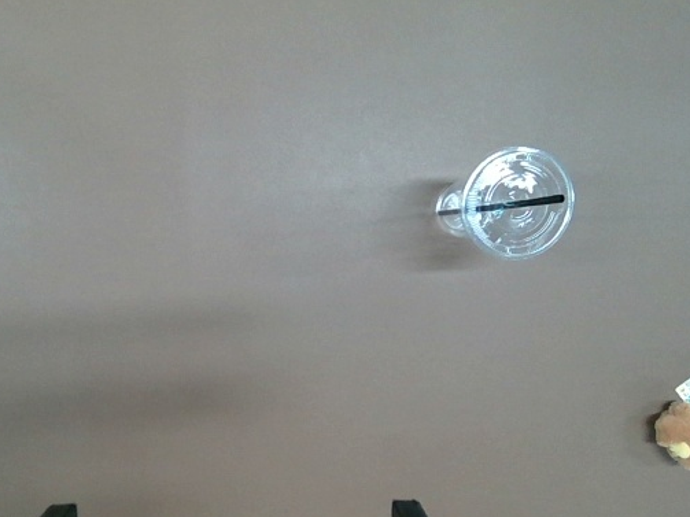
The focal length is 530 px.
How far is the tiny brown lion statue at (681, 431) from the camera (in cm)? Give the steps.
Real size ≈ 7.3 cm
Edges: (681, 402), (681, 464)
Apparent size = 464 - 402 = 62 px
Distance from the camera = focal length × real size / apparent size = 530 × 7.3 / 62 = 62.4 cm
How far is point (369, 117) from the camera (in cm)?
58.4
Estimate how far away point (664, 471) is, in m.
0.644
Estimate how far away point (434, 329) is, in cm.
62.1
